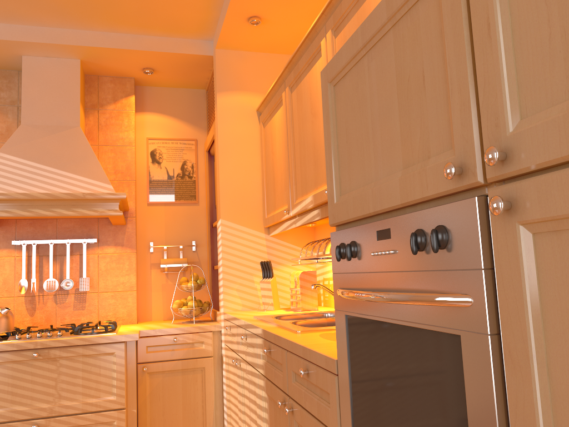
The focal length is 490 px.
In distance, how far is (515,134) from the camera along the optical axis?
617 millimetres

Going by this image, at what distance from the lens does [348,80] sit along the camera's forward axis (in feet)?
3.75

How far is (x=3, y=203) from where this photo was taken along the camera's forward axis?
271cm

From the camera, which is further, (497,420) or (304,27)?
(304,27)

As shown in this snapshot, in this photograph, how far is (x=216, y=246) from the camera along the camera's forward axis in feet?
12.0

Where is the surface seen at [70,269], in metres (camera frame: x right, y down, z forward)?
(-1.40, 0.37, 3.24)

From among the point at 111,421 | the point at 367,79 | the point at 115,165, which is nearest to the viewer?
the point at 367,79

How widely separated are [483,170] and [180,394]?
8.68 ft

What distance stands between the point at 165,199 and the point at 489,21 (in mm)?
3165

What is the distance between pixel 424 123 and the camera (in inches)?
32.9

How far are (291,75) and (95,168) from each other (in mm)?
1347

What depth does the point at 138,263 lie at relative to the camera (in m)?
3.50

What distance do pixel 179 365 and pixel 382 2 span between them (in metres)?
2.50

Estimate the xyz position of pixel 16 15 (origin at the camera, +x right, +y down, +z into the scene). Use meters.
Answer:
(-1.53, -1.13, 2.81)

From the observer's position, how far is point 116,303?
10.8ft

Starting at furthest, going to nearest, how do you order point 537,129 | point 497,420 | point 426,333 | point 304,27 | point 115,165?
point 115,165 > point 304,27 > point 426,333 > point 497,420 > point 537,129

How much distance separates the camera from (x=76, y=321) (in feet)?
10.5

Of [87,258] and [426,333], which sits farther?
[87,258]

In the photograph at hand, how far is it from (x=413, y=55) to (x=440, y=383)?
556mm

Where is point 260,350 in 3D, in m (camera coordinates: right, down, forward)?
(-0.10, 0.56, 2.01)

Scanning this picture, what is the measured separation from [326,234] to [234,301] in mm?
681

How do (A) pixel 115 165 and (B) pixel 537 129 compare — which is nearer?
(B) pixel 537 129

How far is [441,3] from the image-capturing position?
0.77 metres
